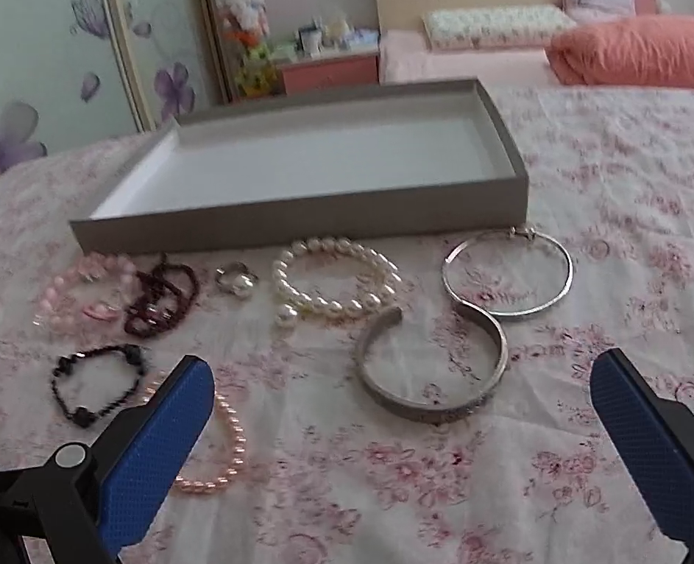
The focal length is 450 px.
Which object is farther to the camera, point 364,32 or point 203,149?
point 364,32

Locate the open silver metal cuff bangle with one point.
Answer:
(434,367)

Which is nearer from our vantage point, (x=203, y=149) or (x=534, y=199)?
(x=534, y=199)

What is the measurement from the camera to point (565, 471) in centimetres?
14.6

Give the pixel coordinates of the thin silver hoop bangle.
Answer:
(508, 275)

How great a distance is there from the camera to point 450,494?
0.15m

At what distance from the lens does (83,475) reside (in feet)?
0.21

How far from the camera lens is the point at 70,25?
108.4 cm

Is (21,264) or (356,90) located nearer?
(21,264)

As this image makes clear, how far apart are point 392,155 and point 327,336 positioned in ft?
0.62

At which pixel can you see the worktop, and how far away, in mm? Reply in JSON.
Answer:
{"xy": [662, 264], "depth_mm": 209}

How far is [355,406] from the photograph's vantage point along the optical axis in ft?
0.62

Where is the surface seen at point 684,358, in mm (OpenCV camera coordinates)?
(151, 40, 164)

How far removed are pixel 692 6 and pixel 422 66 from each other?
1814 mm

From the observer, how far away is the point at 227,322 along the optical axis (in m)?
0.24

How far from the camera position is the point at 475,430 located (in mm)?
169

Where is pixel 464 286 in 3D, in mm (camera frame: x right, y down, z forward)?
(61, 3, 232)

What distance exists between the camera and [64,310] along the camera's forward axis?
0.897 ft

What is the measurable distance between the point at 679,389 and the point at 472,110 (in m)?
0.32

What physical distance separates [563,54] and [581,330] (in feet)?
4.81
